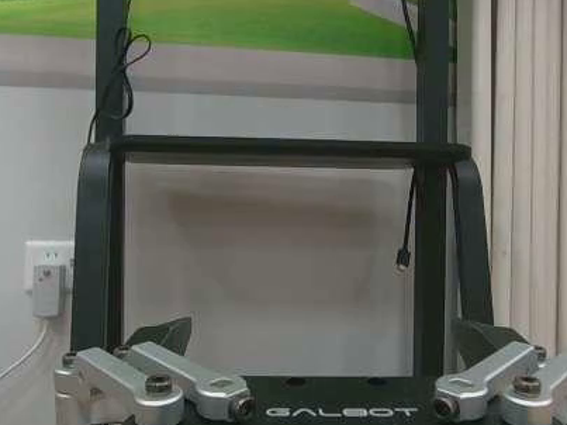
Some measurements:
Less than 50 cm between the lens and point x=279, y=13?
no
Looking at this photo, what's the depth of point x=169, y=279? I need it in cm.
97.3 cm
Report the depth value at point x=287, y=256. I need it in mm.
1012 mm
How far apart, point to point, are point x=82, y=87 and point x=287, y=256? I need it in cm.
46.0 cm
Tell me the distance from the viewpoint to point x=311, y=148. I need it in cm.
70.6 cm
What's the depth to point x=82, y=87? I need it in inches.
36.6 in
